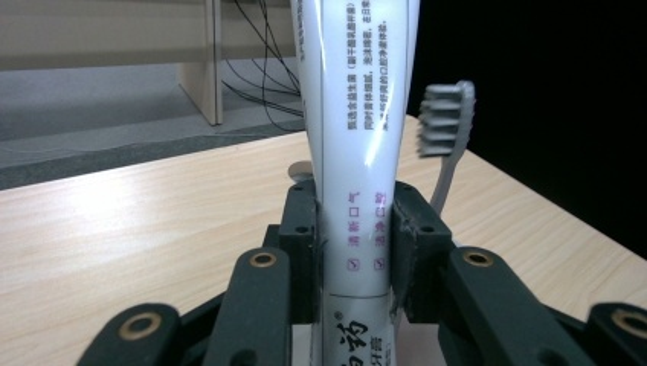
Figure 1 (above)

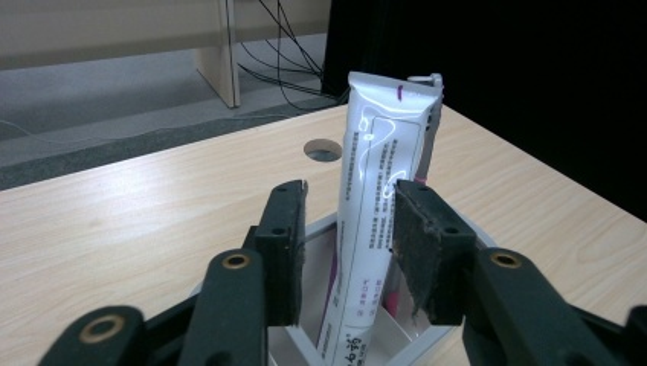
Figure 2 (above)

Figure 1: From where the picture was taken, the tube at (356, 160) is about 8.9 cm away.
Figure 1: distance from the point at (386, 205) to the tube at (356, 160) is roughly 1.5 cm
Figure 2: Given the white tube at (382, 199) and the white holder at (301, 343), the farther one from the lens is the white tube.
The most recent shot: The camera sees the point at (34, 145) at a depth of 131.4 cm.
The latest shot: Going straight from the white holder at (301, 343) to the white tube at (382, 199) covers 7.1 cm.
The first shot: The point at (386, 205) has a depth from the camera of 9.2 cm.
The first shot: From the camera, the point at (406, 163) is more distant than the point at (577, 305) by 14.7 cm.
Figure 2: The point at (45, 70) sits 177.2 cm from the camera.
